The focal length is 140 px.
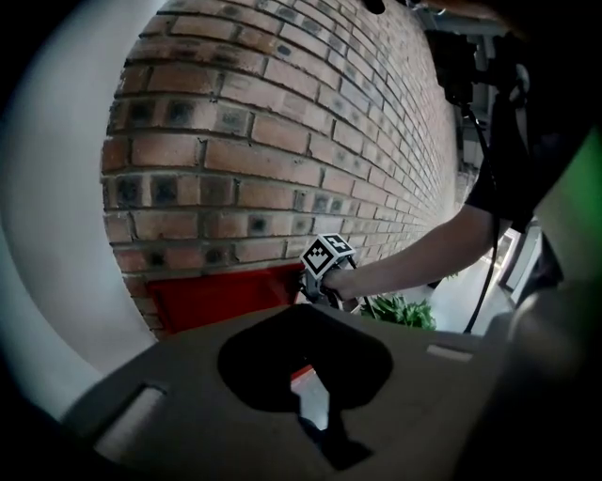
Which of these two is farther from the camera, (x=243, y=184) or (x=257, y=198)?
(x=257, y=198)

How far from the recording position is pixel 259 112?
192mm

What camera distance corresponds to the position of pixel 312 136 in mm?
262

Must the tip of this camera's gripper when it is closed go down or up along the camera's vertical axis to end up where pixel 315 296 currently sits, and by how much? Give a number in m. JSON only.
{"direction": "down", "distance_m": 0.069}

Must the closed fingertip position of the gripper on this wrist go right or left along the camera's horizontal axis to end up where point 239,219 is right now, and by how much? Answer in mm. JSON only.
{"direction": "left", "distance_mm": 123}

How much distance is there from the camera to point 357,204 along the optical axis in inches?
16.91

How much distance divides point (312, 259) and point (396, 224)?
66.3 centimetres

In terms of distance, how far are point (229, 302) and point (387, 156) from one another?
0.67 metres

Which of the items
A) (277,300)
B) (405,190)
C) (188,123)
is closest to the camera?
(188,123)

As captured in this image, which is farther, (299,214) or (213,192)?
(299,214)

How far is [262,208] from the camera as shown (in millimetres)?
271

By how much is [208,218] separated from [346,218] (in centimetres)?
36.7

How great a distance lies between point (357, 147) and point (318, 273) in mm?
348

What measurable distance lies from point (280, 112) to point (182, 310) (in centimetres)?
46.2

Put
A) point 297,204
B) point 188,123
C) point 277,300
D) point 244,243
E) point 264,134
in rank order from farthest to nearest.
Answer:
point 277,300 > point 297,204 > point 244,243 > point 264,134 > point 188,123

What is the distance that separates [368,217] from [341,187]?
20.1cm

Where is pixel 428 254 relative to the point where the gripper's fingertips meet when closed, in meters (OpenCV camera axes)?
(0.188, -0.027, 0.065)

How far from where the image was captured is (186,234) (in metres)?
0.21

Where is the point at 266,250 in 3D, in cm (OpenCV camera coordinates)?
(-7.7, 3.1, 31.6)

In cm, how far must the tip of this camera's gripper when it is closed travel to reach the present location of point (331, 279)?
17.1

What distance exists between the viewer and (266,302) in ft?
1.25

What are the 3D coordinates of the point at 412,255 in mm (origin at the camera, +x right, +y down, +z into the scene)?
(181, 30, 195)

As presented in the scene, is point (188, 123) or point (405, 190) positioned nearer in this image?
point (188, 123)

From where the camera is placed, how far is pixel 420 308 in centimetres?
61.2

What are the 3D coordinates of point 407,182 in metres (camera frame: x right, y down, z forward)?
(0.544, -0.276, 0.597)

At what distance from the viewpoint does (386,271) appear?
21.8 cm

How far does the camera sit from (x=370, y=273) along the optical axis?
0.23 meters
